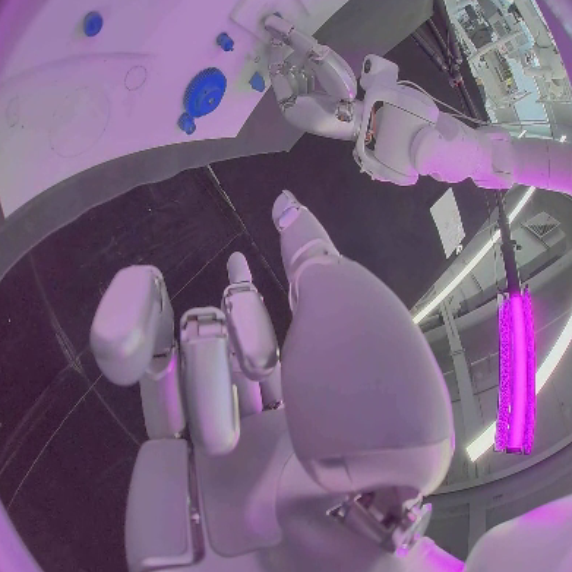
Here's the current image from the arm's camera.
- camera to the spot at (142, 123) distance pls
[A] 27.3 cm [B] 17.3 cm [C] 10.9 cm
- [B] 17.3 cm
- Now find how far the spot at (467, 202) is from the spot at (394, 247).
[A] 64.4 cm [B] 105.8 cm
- [A] 64.4 cm
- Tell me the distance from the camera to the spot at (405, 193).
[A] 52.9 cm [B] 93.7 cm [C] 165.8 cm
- [B] 93.7 cm
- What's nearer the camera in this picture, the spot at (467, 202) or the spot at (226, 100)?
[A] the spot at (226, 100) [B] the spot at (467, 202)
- [A] the spot at (226, 100)
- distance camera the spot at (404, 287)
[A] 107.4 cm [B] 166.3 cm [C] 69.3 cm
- [A] 107.4 cm
